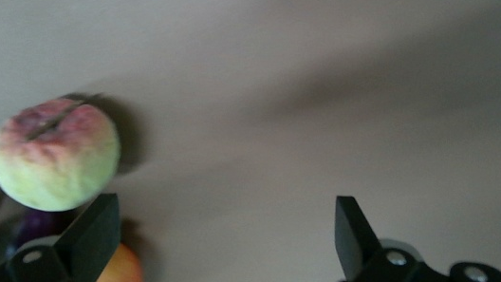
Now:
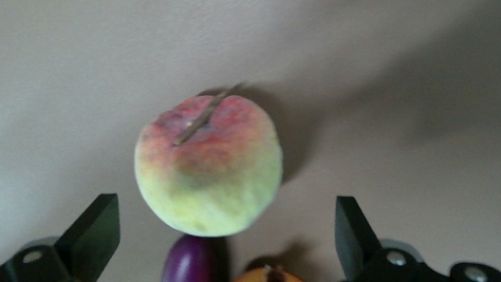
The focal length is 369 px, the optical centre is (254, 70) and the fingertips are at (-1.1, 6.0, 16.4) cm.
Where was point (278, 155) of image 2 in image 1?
[110, 157]
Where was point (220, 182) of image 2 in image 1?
[51, 174]
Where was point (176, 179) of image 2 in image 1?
[18, 167]
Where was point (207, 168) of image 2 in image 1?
[42, 163]
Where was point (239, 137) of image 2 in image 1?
[74, 142]
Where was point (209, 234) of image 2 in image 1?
[41, 208]
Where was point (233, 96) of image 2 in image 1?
[87, 105]
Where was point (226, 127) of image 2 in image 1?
[68, 133]
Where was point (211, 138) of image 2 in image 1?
[53, 139]
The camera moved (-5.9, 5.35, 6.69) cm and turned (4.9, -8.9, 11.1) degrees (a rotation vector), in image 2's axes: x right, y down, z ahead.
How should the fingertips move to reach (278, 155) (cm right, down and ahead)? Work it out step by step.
Match in image 1: (110, 157)
Lens distortion: small
Without the rotation = (110, 157) rotated by (-4.9, 8.9, -11.1) degrees = (191, 207)
Disparity in x = 191 - 278 = -87 px
Pixels from centre = 191 - 254 = -63 px
Depth = (focal length * move right - pixels from centre * move ahead) / disparity = (369 * (-5.9) - (-63) * 6.69) / (-87) = (-2177.1 - (-421.47)) / (-87) = -1755.63 / (-87) = 20.2 cm
Right of the camera = (x - centre x) * depth / focal length = (278 - 254) * 20.2 / 369 = 1.3 cm
Down from the camera = (y - centre y) * depth / focal length = (155 - 70) * 20.2 / 369 = 4.7 cm
From the fingertips = (right, down, depth) - fingertips = (1.3, 4.7, 20.2) - (-1.1, 6.0, 16.4) = (2.4, -1.3, 3.8) cm
Between the fingers? no
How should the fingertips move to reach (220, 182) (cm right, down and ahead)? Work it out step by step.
Match in image 1: (51, 174)
Lens distortion: small
Without the rotation = (51, 174) rotated by (-4.9, 8.9, -11.1) degrees = (140, 232)
Disparity in x = 140 - 220 = -80 px
Pixels from centre = 140 - 254 = -114 px
Depth = (focal length * move right - pixels from centre * move ahead) / disparity = (369 * (-5.9) - (-114) * 6.69) / (-80) = (-2177.1 - (-762.66)) / (-80) = -1414.44 / (-80) = 17.7 cm
Right of the camera = (x - centre x) * depth / focal length = (220 - 254) * 17.7 / 369 = -1.6 cm
Down from the camera = (y - centre y) * depth / focal length = (182 - 70) * 17.7 / 369 = 5.4 cm
From the fingertips = (right, down, depth) - fingertips = (-1.6, 5.4, 17.7) - (-1.1, 6.0, 16.4) = (-0.5, -0.6, 1.3) cm
Between the fingers? maybe
